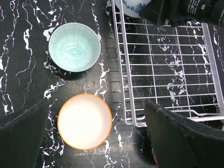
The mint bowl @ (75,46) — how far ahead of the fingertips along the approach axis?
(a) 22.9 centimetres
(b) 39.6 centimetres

(a) 22.9 centimetres

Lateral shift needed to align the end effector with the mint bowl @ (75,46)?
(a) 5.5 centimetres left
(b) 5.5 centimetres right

(a) 5.5 centimetres left

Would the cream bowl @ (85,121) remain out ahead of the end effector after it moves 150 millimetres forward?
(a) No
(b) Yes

(a) No

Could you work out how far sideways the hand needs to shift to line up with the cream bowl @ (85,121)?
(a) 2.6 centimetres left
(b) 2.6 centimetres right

(a) 2.6 centimetres left

